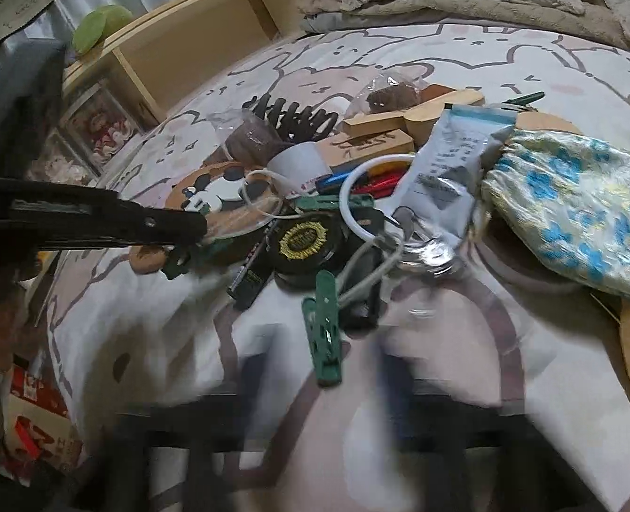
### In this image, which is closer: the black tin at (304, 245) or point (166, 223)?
point (166, 223)

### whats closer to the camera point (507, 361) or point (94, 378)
point (507, 361)

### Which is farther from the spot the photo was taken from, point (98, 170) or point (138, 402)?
point (98, 170)

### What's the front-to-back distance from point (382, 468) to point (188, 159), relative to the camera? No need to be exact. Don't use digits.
three hundred eight millimetres

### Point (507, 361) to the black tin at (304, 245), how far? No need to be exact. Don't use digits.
one hundred twenty-nine millimetres

